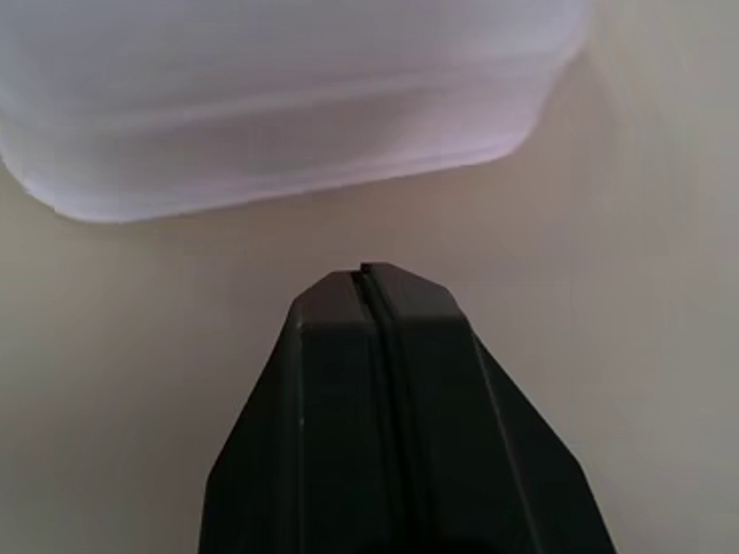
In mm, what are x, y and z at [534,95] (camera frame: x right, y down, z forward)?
(23, -25, 110)

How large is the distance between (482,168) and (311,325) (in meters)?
0.050

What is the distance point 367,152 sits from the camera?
0.349 ft

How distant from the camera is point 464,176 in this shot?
0.115 m

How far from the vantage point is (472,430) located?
0.064 meters

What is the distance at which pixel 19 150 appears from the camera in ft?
0.303

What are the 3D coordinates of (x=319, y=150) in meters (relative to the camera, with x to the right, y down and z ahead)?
(-0.007, -0.017, 0.103)

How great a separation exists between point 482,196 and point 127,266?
0.164 ft

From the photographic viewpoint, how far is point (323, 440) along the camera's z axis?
0.064 meters

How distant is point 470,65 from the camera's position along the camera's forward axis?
100 mm

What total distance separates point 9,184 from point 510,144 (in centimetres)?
7.0

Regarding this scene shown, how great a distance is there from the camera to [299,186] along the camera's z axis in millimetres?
108

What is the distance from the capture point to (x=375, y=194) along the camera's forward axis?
0.111 metres

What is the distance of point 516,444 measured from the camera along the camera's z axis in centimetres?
6.7

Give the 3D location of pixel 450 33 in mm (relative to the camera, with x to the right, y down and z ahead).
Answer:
(10, -31, 100)
